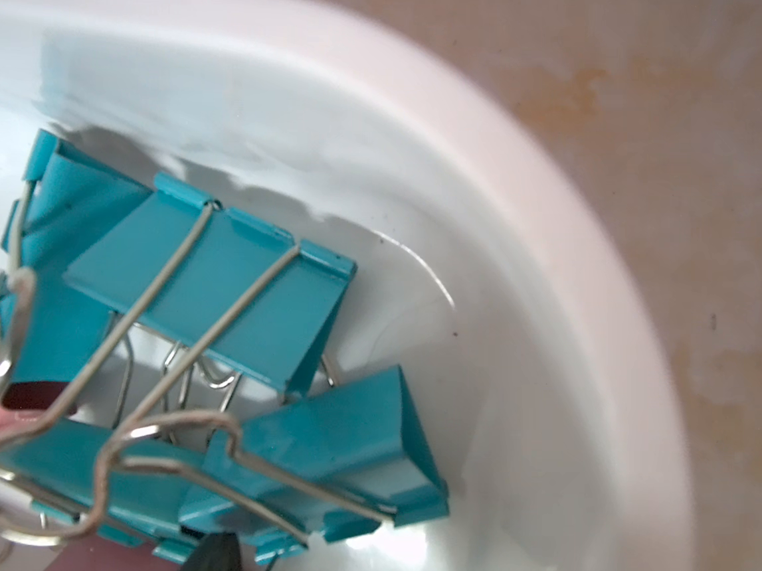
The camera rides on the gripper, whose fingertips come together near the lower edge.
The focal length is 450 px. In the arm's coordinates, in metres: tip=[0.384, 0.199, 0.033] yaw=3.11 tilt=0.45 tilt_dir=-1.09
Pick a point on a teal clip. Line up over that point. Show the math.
Teal clip: at (319, 463)
Where the gripper would land: (361, 543)
Error right in the image ≈ -0.007 m
Error up in the image ≈ 0.022 m
Image right, in the arm's axes = (cos(yaw), sin(yaw)) = (cos(3.11), sin(3.11)) = (-1.000, 0.032)
Image up, in the arm's axes = (-sin(yaw), cos(yaw)) = (-0.032, -1.000)
Move = error right * image right + error up * image up = -0.007 * (-1.000, 0.032) + 0.022 * (-0.032, -1.000) = (0.006, -0.022) m
New position = tip + move = (0.384, 0.199) + (0.006, -0.022) = (0.390, 0.177) m
Length of the move = sqrt(0.006^2 + (-0.022)^2) = 0.023 m
Lined up already (within 0.02 m)? 0.023 >= 0.02, so no
